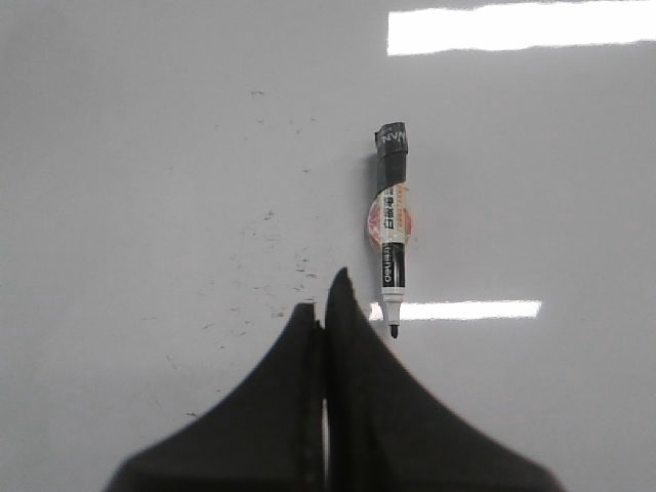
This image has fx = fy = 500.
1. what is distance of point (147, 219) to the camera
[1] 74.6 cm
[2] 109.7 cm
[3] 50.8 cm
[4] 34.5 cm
4
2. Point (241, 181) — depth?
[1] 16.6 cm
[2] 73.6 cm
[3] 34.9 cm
3
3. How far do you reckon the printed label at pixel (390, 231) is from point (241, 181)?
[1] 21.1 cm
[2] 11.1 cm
2
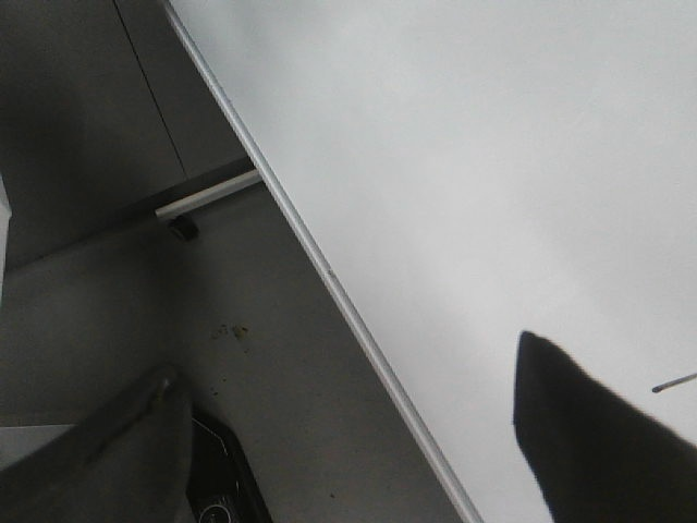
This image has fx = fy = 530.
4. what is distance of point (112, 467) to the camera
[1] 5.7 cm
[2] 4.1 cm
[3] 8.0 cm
3
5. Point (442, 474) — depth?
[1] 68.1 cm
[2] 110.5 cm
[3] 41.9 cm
3
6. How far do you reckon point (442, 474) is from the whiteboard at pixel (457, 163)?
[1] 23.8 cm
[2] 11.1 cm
1
